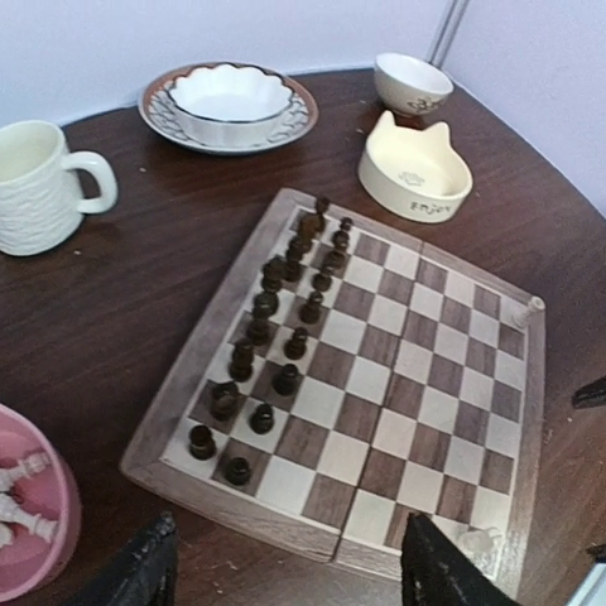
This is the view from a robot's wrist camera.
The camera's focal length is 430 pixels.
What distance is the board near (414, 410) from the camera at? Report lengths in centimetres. Depth: 29.2 cm.
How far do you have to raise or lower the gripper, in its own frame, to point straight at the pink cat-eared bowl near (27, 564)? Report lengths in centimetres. Looks like 14.1 cm down.
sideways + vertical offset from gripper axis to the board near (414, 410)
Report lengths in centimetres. Shift 8.9 cm right and 9.6 cm down.
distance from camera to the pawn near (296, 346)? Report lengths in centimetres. Close to 29.2 cm.
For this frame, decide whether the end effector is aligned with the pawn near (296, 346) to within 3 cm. No
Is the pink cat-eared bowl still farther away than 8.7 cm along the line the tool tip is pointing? No
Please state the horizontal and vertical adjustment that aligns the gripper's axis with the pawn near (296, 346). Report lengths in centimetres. You'd move 0.3 cm right and 5.3 cm down.
